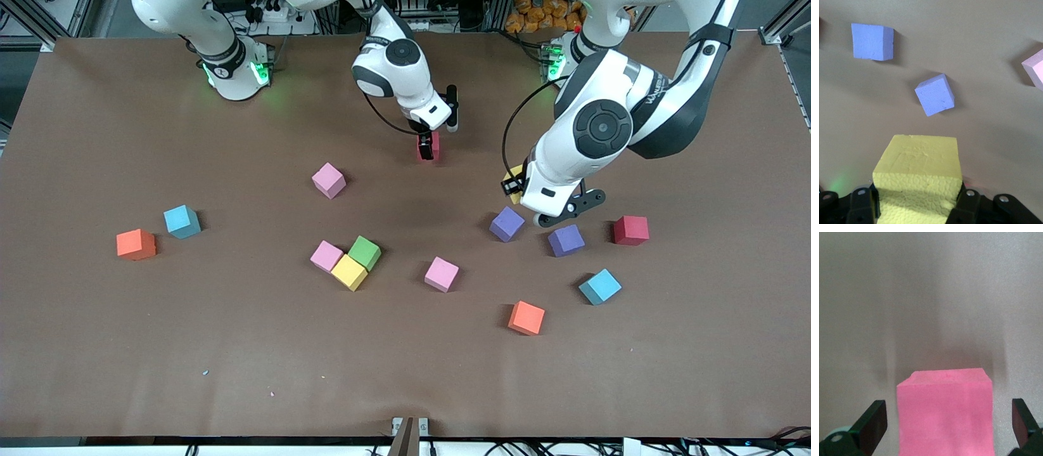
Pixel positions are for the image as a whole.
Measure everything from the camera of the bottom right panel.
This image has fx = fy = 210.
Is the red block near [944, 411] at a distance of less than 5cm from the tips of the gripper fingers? Yes
